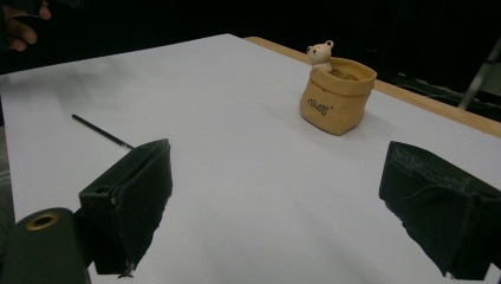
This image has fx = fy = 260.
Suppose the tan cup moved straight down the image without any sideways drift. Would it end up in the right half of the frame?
yes
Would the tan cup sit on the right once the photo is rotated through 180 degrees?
no
